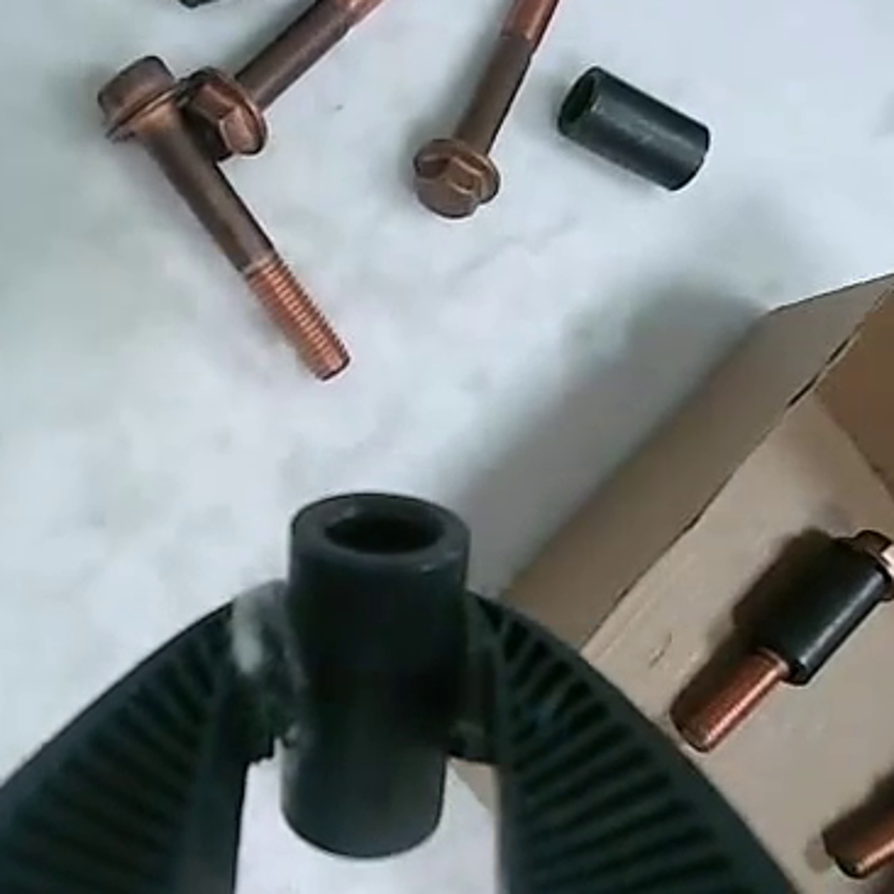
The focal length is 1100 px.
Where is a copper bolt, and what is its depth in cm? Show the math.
Pixel: (140, 101)
Edge pixels: (120, 73), (303, 363)
Size in pixels = sqrt((303 - 120)^2 + (363 - 73)^2) = 343 px
Real size: about 6.9 cm
Depth = focal length * real size / size in pixels = 1100 * 6.9 / 343 = 22.1 cm
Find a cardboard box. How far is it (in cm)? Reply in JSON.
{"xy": [863, 409], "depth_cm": 29.1}
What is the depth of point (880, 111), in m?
0.34
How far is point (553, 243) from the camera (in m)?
0.28
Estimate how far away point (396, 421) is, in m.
0.26
